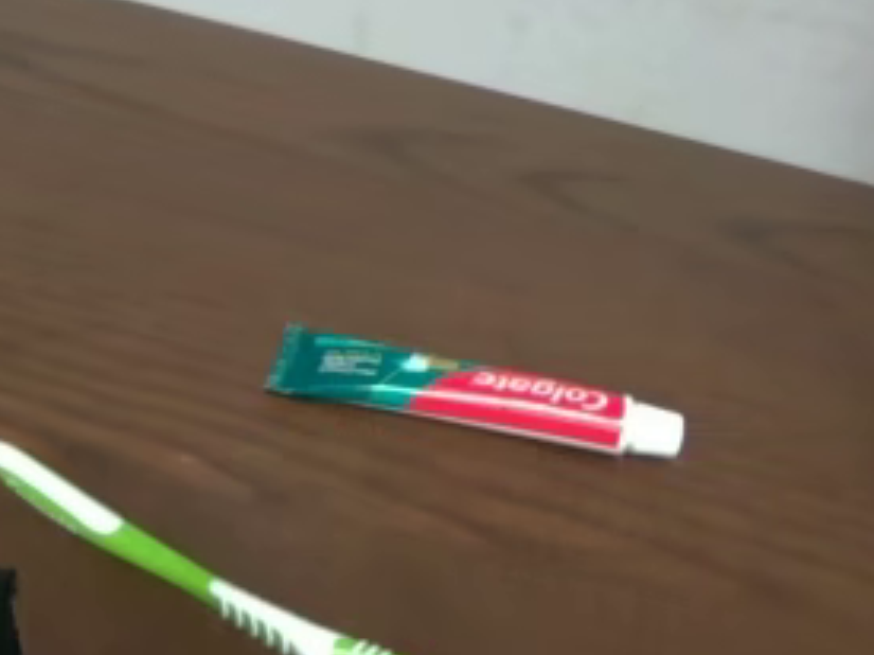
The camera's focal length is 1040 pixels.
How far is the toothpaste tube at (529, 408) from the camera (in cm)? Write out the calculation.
True span: about 14.7 cm
Edge pixels: (276, 356), (681, 440)
Span in the image = sqrt((681 - 276)^2 + (440 - 356)^2) = 414 px
Depth = focal length * true span / span in the image = 1040 * 14.7 / 414 = 36.9 cm
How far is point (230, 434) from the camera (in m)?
0.339
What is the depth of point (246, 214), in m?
0.448
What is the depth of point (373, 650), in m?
0.276
